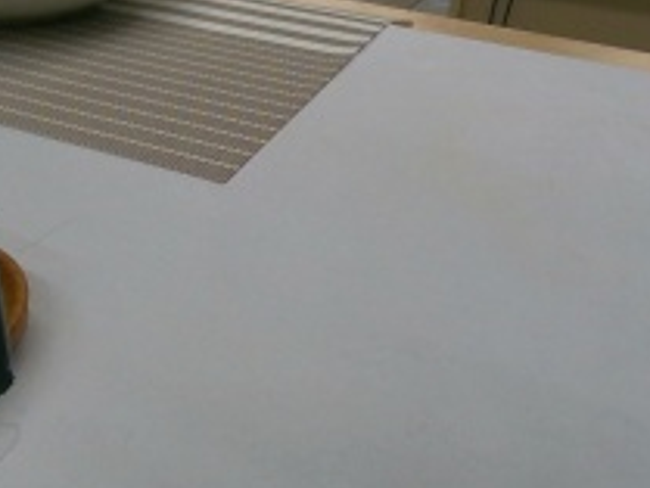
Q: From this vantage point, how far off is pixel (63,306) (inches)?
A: Somewhere near 7.8 inches.
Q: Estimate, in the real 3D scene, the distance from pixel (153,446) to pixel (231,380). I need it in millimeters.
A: Best guess: 28 millimeters.
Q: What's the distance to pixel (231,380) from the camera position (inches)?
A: Roughly 7.1 inches.
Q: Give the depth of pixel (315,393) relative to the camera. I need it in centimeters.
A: The depth is 17.9 centimeters.
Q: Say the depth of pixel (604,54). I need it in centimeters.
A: It's about 44.4 centimeters away.
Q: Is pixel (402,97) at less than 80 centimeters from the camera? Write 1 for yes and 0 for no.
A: 1
